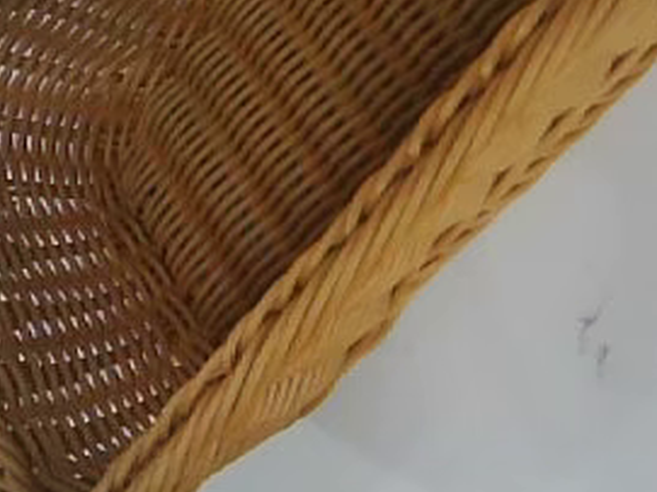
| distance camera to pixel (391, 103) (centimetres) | 36.0 |
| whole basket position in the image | (343, 54) |
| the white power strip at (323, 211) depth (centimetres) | no white power strip in this image |
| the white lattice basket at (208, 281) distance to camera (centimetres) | no white lattice basket in view |
